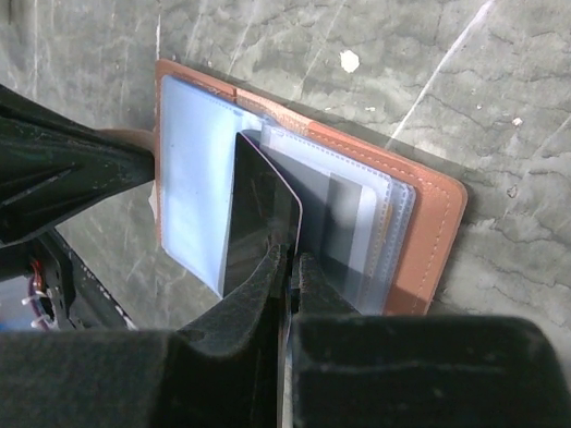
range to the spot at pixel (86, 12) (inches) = 10
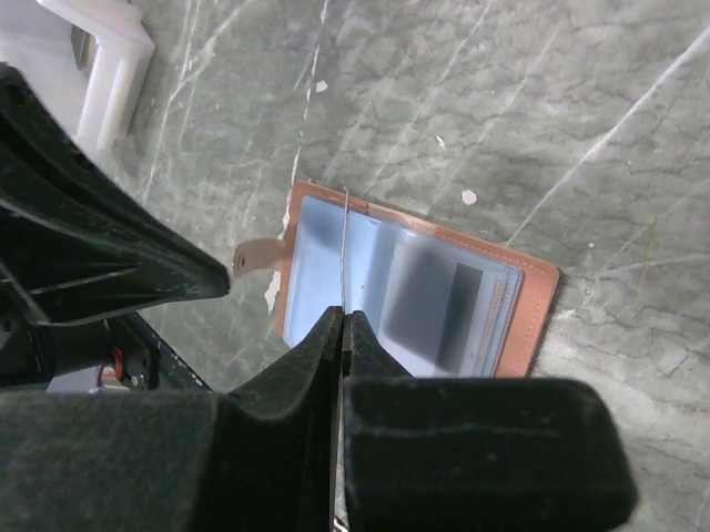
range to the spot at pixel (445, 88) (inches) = 8
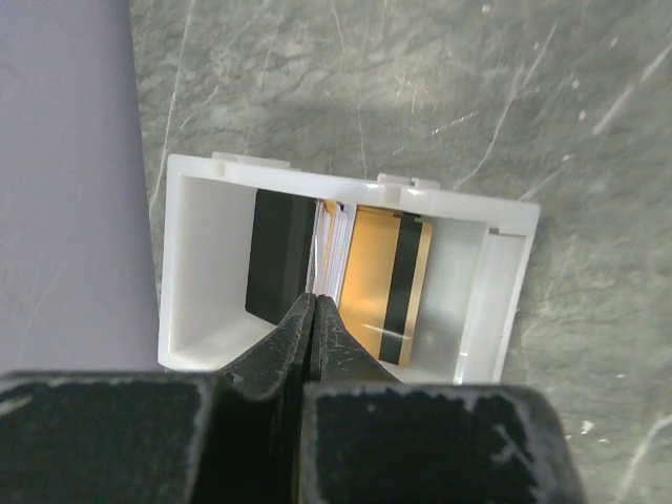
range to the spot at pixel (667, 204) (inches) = 8
